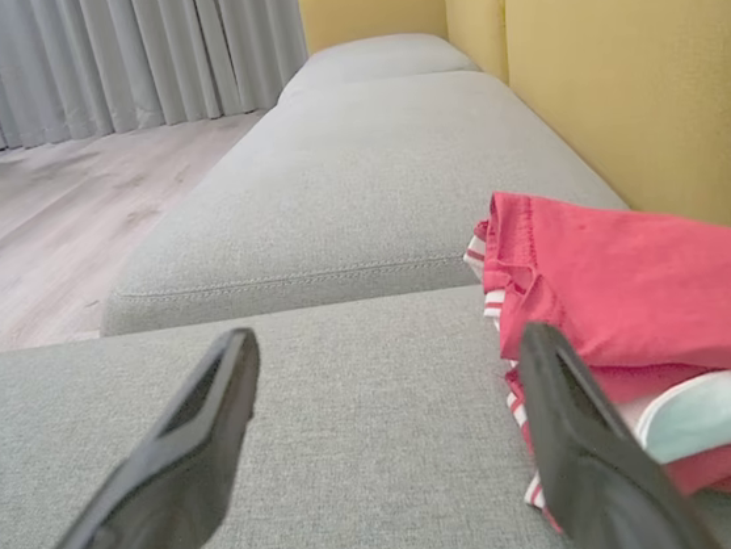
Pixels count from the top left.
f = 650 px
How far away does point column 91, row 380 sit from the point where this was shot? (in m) Looks like 0.387 meters.
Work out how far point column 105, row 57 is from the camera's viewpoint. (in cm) Roughly 355.7 centimeters from the viewpoint.
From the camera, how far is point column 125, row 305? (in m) Its depth is about 0.626 meters.
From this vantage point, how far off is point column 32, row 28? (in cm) That's 350.4 centimeters.
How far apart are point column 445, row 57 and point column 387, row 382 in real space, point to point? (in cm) Somewhere around 165.3 centimeters.
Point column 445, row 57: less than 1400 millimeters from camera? nope
